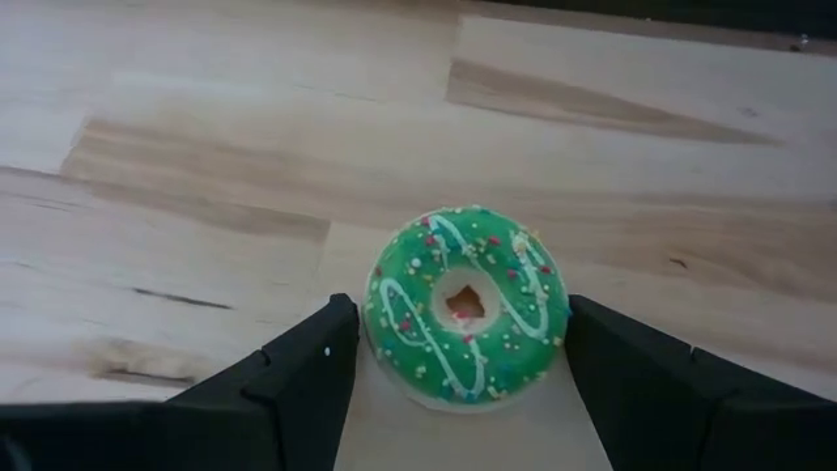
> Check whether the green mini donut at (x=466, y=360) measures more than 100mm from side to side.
no
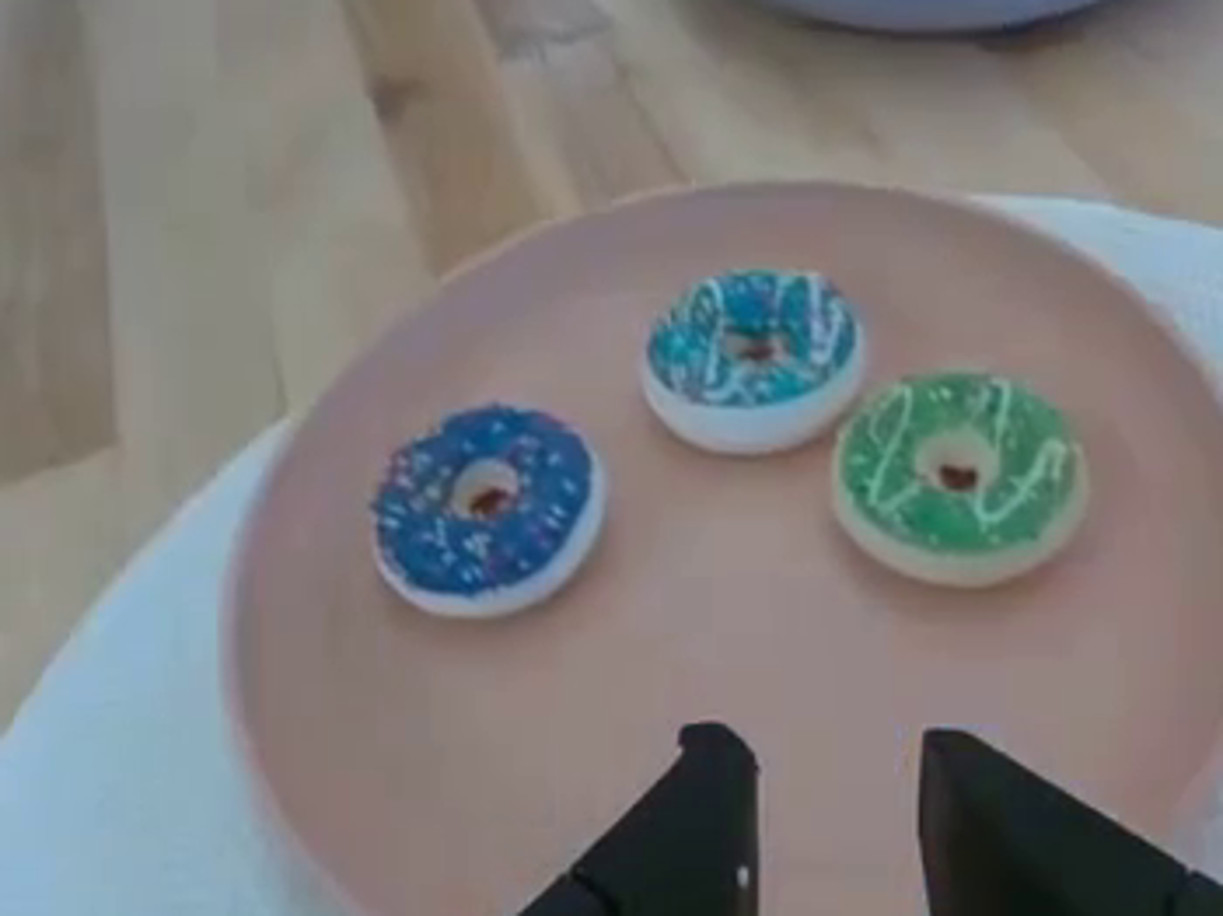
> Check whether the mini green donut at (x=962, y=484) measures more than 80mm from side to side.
no
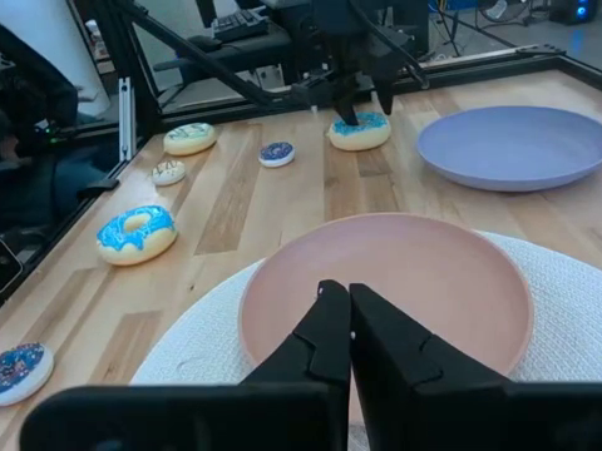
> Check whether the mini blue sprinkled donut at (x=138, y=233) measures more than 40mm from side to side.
yes
